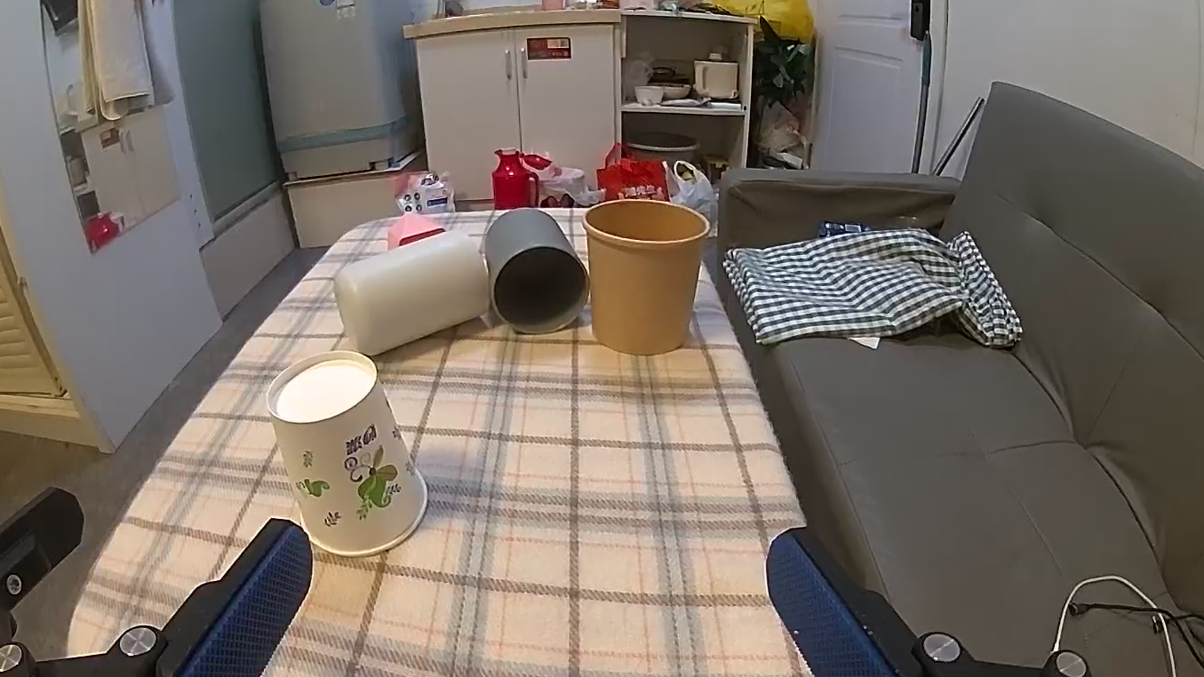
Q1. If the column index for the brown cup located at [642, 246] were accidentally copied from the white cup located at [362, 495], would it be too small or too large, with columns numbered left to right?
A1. too small

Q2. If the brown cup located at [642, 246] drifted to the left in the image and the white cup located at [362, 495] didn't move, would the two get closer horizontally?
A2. yes

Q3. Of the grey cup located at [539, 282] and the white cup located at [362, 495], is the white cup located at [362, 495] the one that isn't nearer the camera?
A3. no

